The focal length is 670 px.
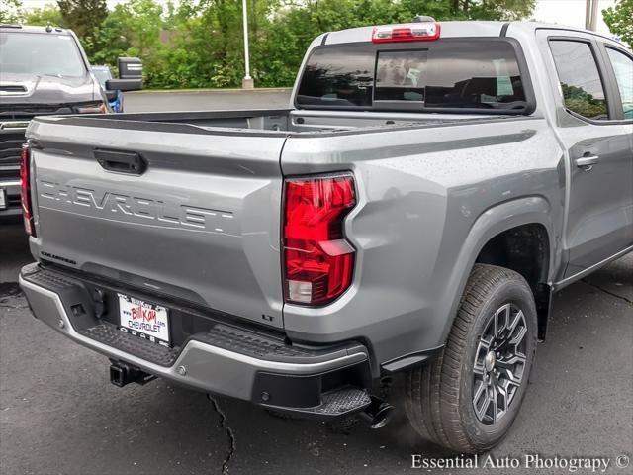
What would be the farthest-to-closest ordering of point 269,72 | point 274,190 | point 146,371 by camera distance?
point 269,72
point 146,371
point 274,190

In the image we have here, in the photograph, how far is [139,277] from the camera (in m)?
2.75

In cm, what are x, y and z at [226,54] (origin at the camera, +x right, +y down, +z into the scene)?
(-402, -810, 2967)

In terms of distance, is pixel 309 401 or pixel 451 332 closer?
pixel 309 401

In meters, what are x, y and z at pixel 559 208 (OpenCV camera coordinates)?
(1.22, -0.15, 3.36)

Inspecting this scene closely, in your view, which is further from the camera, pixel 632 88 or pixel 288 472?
pixel 632 88

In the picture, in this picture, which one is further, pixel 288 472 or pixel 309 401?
pixel 288 472

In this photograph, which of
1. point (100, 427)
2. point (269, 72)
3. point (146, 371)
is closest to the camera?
point (146, 371)

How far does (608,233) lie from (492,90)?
1167 mm

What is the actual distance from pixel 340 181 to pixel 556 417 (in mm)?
2000

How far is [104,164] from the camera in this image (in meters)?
2.72

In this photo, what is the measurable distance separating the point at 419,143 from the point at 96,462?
6.63 feet

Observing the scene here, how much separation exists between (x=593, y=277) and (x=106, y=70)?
34.8ft

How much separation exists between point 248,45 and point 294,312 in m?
28.2

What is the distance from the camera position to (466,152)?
2.77 m

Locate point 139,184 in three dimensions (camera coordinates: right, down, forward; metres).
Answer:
(-0.68, -0.20, 2.58)

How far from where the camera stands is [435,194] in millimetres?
2521

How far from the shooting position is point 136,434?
327cm

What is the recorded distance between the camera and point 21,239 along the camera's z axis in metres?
7.07

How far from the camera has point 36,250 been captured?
322cm

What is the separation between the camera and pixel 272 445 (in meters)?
3.17

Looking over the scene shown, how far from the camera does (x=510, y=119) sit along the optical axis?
10.4 ft

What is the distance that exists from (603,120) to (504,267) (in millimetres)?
1310
